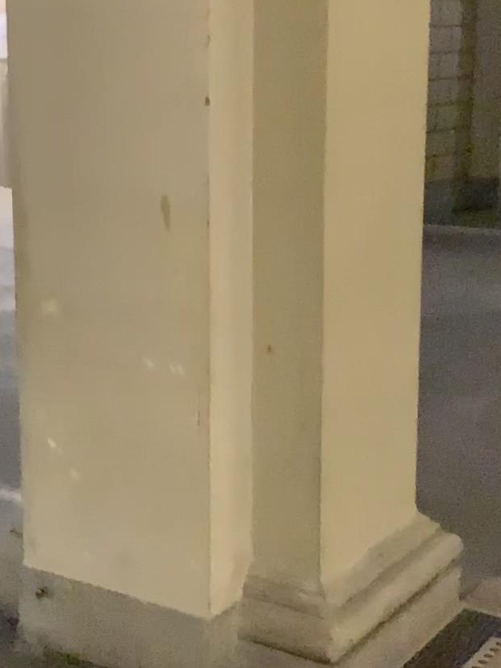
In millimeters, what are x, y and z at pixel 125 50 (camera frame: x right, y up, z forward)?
(-274, 622, 2818)

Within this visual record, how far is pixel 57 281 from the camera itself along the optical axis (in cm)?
304

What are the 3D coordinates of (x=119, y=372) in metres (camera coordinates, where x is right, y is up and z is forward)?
(-0.30, -0.09, 2.99)

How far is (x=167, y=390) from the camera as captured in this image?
291 centimetres

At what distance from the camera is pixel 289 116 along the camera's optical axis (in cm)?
289

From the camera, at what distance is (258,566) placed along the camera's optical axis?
312cm

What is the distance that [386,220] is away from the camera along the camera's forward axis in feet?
10.2

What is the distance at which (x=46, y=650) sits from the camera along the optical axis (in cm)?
326

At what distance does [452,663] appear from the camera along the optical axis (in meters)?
3.22

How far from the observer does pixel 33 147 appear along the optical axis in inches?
118

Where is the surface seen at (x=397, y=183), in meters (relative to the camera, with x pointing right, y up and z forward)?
(0.35, 0.36, 3.10)

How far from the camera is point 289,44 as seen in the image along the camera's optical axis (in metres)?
2.85
